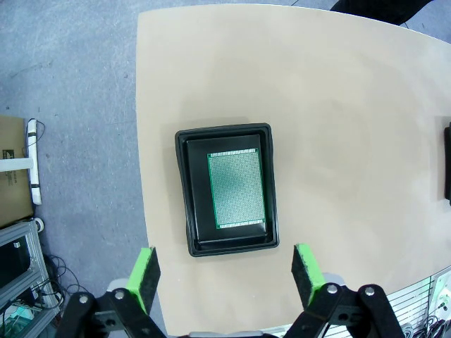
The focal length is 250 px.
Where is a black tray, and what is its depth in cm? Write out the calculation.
Location: (210, 236)
Edges: (222, 126), (234, 251)
Span in the image = √((234 - 222)² + (251 - 126)²) = 126 px
True span ≈ 18.9 cm
Distance = focal length · true span / span in the image = 250 · 18.9 / 126 = 37.5 cm
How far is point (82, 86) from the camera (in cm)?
118.4
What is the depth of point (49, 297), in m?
1.112
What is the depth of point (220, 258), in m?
0.404
